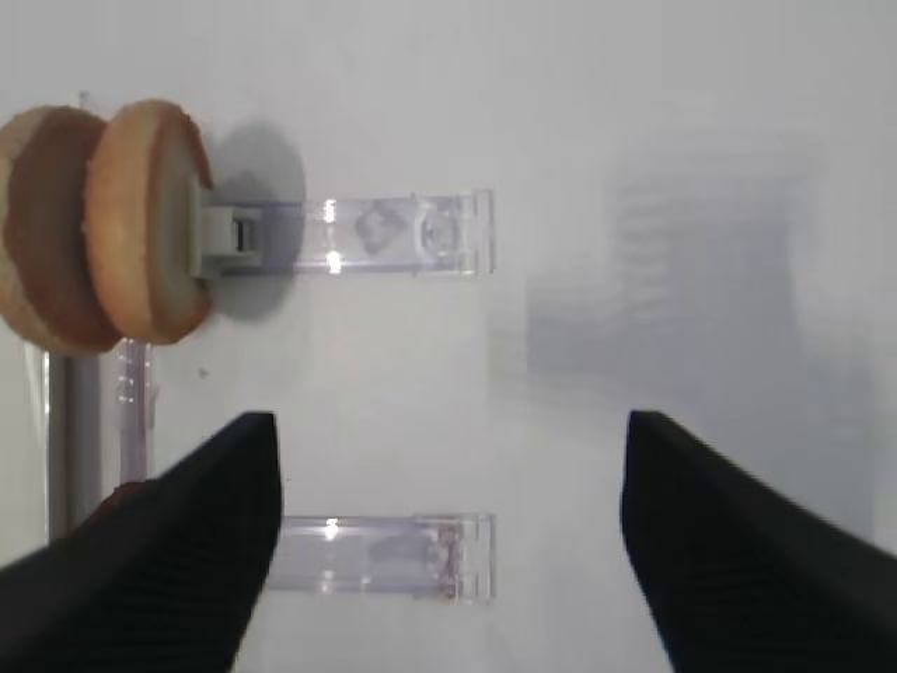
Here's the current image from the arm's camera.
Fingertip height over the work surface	193 mm.
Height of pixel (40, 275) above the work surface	95 mm.
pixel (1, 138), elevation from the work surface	98 mm.
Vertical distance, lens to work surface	313 mm.
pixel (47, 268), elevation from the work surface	92 mm.
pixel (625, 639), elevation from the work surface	0 mm.
